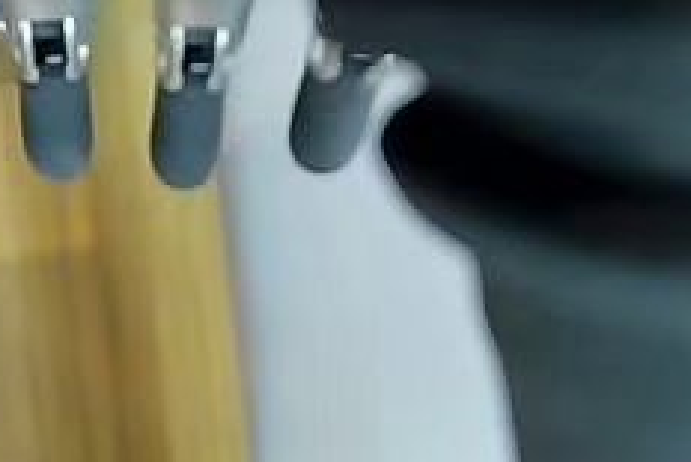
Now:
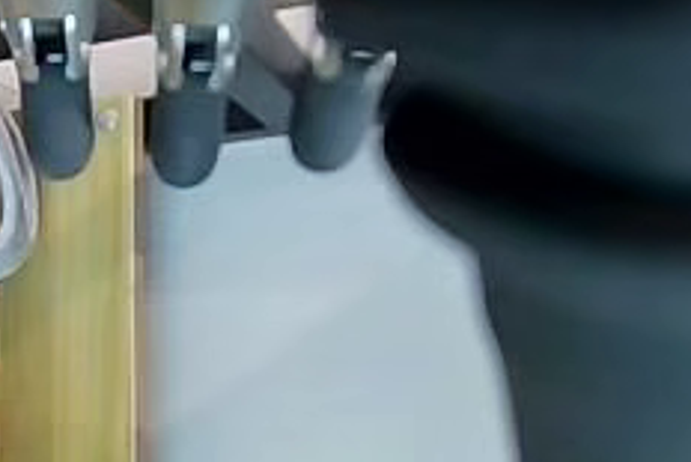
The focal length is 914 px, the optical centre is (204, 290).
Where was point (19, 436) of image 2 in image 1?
[104, 167]
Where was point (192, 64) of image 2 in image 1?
on the gripper
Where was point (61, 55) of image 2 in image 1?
on the gripper
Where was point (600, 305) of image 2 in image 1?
on the gripper
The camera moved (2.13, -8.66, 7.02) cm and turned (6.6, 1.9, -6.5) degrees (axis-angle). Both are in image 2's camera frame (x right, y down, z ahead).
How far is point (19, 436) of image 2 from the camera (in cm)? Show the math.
Match in image 1: (104, 167)
Lens distortion: small
With the camera's turn undone = (104, 167) rotated by (-6.6, -1.9, 6.5) degrees = (83, 260)
Parallax in y = 260 − 436 = -176 px
Pixels from centre = 260 − 290 = -30 px
Depth = (focal length × move down − pixels from centre × move ahead) ÷ parallax = (914 × (-8.66) − (-30) × 7.02) ÷ (-176) = (-7915.24 − (-210.6)) ÷ (-176) = -7704.64 ÷ (-176) = 43.8 cm
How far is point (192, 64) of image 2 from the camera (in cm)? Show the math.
Match in image 1: it moves with the camera, so can't triangulate
Estimated depth ≈ 14.2 cm
